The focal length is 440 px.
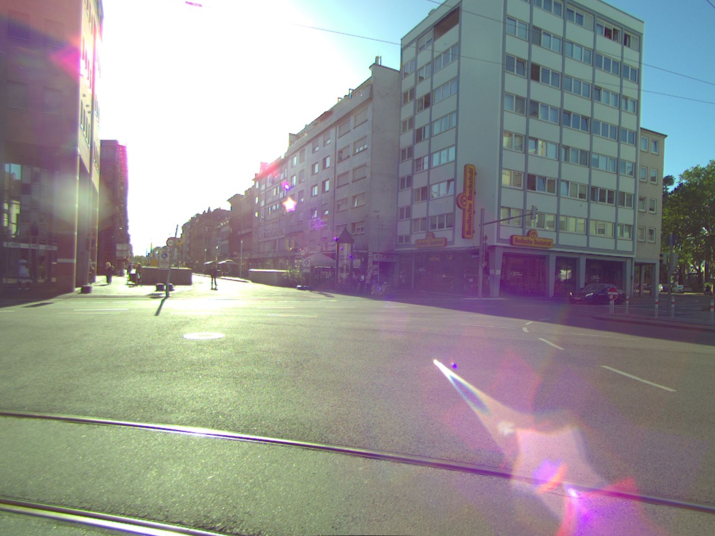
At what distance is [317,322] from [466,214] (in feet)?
86.0

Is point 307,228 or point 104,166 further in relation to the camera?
point 104,166

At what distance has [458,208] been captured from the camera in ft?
120

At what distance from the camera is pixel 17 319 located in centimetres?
992

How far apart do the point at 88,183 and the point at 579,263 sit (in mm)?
38714

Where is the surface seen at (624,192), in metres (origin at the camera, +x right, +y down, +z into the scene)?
(24.83, -6.77, 40.48)

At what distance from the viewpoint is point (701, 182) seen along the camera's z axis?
2973 inches

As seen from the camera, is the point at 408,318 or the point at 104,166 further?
the point at 104,166

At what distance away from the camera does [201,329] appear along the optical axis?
365 inches

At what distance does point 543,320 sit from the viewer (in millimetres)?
15665

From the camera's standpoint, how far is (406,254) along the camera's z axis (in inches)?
1816

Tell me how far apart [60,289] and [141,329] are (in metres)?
13.8

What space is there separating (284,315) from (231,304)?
4280mm

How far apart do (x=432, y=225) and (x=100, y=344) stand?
35.8 meters

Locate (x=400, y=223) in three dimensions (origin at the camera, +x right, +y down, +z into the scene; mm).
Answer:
(4367, -4364, 44535)

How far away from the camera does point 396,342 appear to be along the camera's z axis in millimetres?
8578

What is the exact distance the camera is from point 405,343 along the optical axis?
856 centimetres

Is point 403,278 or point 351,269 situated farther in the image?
point 351,269

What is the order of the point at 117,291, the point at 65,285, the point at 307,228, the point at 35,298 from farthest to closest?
the point at 307,228 > the point at 65,285 > the point at 117,291 > the point at 35,298

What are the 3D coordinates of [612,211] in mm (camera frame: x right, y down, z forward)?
(23197, -4901, 39542)

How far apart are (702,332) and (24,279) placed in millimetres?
29180

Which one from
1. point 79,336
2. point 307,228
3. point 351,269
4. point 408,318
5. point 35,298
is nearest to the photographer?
point 79,336

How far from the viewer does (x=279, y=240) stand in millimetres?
70858
